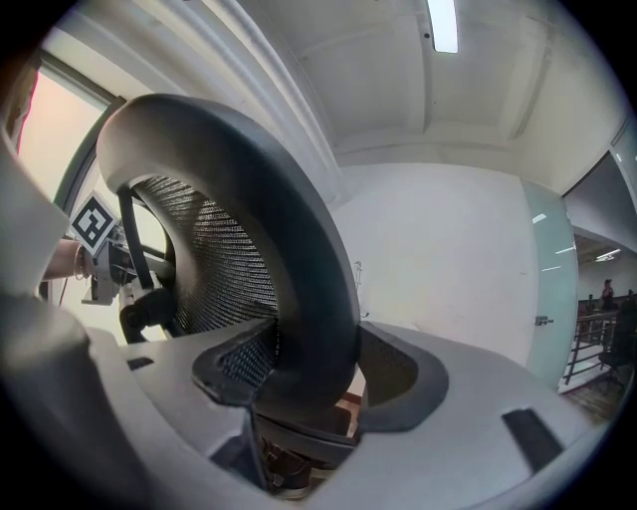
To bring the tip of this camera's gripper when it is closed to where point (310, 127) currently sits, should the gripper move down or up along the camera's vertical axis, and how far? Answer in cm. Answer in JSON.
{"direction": "up", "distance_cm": 85.5}

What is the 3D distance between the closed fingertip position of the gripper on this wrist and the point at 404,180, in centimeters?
179.0

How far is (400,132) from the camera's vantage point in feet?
5.57

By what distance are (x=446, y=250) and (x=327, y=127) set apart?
2.21 meters

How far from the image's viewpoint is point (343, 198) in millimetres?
1649

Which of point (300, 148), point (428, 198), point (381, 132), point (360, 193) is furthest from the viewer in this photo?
point (381, 132)

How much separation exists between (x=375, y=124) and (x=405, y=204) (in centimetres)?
149.8

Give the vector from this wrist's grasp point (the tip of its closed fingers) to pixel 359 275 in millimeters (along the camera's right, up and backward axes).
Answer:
(381, -164, -1243)

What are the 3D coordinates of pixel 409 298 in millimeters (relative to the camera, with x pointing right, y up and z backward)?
(761, -392, -1128)

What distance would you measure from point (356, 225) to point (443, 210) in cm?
87.2

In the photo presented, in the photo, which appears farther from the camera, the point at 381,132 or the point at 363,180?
the point at 381,132

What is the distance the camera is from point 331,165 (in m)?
1.14

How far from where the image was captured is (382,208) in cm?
143.7

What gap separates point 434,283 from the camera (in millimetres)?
1068

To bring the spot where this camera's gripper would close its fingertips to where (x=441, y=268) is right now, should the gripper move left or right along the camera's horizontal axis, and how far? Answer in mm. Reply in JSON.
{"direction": "right", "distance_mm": 1046}

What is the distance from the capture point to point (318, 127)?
831mm

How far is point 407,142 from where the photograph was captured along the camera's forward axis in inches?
64.63

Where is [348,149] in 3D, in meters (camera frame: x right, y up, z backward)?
(0.450, 1.548, -2.008)

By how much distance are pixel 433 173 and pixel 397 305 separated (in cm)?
141.4

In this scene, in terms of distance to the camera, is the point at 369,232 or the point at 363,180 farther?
the point at 363,180

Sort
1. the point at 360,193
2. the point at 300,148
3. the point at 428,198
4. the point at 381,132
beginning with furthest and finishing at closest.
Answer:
the point at 381,132
the point at 360,193
the point at 428,198
the point at 300,148

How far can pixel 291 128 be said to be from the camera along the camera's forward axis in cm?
86.9

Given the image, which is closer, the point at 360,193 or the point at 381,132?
the point at 360,193

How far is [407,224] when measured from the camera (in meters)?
1.29

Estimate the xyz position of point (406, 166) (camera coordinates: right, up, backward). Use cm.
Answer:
(99.0, 96.4, -143.2)

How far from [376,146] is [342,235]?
148.2cm

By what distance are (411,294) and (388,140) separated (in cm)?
206.0
